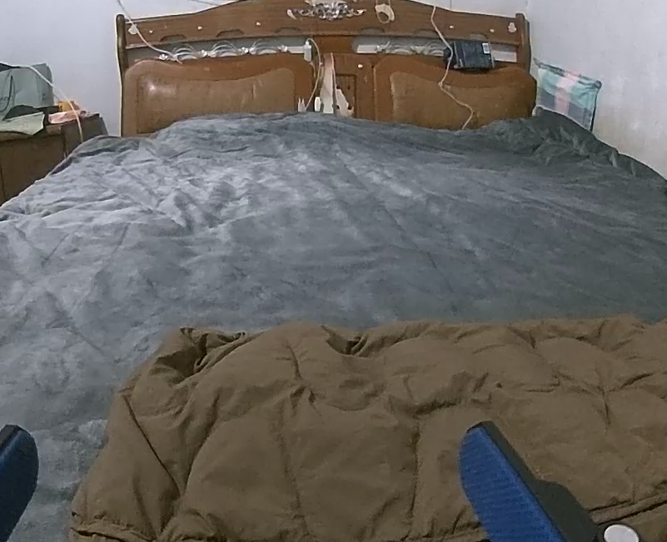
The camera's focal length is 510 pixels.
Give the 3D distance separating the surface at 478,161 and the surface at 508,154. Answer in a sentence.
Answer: Taking depth into account, the surface at 478,161 and the surface at 508,154 are 19 cm apart.
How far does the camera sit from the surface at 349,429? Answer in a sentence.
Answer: The surface at 349,429 has a depth from the camera of 25 cm.
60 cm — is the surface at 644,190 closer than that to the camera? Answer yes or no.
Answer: No
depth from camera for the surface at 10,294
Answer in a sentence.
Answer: Relative to the camera, the surface at 10,294 sits at a depth of 54 cm.
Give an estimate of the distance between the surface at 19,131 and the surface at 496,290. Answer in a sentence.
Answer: As the crow flies, the surface at 19,131 to the surface at 496,290 is 173 cm.
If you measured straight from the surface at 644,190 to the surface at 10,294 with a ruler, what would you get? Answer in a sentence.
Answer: The distance separating the surface at 644,190 and the surface at 10,294 is roughly 146 cm.
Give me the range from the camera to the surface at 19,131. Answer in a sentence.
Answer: The depth of the surface at 19,131 is 159 cm.
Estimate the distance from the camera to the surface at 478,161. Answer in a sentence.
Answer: The surface at 478,161 lies at roughly 146 cm from the camera.
